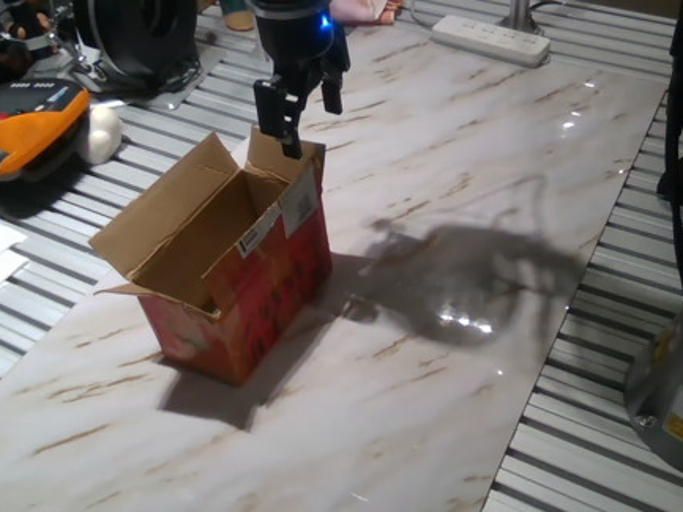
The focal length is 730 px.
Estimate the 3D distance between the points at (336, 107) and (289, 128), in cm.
10.6
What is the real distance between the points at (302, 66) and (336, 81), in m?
0.076
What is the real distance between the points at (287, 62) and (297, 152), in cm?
10.4
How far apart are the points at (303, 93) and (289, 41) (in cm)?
6.1
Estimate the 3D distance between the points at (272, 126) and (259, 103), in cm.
2.8
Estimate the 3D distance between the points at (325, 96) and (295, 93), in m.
0.090
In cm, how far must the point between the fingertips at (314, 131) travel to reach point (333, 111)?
4.2
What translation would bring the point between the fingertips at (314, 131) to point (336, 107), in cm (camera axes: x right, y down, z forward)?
2.4, -3.2, 1.8
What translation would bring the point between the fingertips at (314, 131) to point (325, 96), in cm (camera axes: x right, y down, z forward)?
1.1, -4.3, 1.4
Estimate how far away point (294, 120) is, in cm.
76.6
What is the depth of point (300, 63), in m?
0.745
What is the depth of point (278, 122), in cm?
74.1
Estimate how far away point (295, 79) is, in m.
0.746
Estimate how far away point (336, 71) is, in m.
0.804
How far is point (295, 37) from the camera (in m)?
0.706
